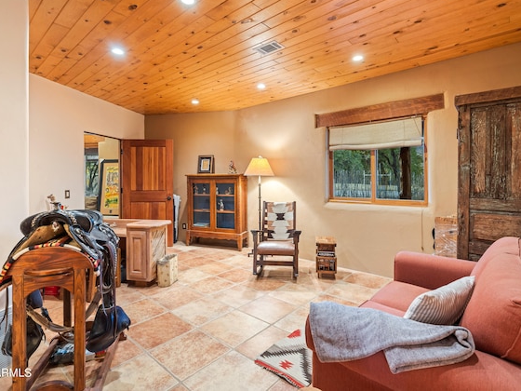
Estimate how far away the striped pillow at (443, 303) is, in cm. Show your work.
Opposite edges: (403, 316), (473, 288)
True span ~ 32.2 cm
Apparent span = sqrt((473 - 403)**2 + (316 - 288)**2) = 75 px
Focal length ~ 270 px
Depth = focal length * true span / apparent span = 270 * 32.2 / 75 = 115.9 cm
